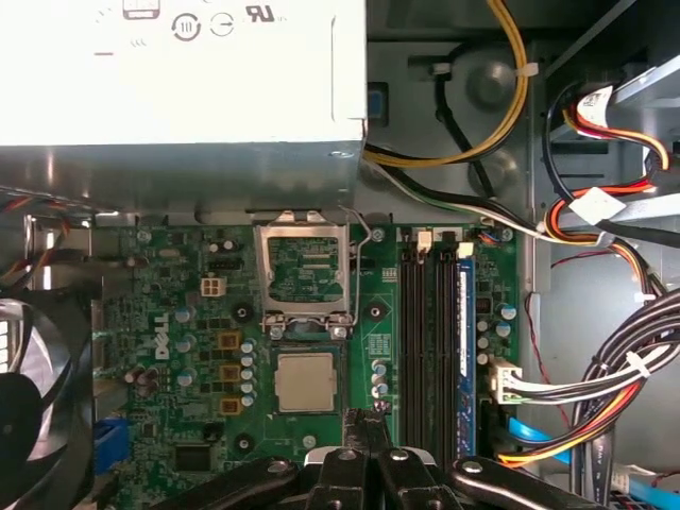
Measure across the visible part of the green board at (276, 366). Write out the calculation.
Actual size ≈ 16.6 cm
Endpoints: (105, 368), (397, 365)
Size in pixels = sqrt((397 - 105)^2 + (368 - 365)^2) = 292 px
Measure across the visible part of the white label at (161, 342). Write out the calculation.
Actual size ≈ 2.5 cm
Endpoints: (161, 316), (161, 359)
Size in pixels = 359 - 316 = 43 px
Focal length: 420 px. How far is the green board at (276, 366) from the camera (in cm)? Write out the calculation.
Distance from the camera = focal length * actual size / size in pixels = 420 * 16.6 / 292 = 23.9 cm
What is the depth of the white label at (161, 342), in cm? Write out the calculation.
Distance from the camera = focal length * actual size / size in pixels = 420 * 2.5 / 43 = 24.4 cm
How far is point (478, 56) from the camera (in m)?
0.245
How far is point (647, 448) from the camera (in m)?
0.253
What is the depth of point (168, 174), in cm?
13.4
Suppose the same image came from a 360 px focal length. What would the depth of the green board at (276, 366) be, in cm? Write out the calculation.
Distance from the camera = focal length * actual size / size in pixels = 360 * 16.6 / 292 = 20.5 cm
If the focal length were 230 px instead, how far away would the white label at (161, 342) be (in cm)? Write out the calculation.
Distance from the camera = focal length * actual size / size in pixels = 230 * 2.5 / 43 = 13.4 cm
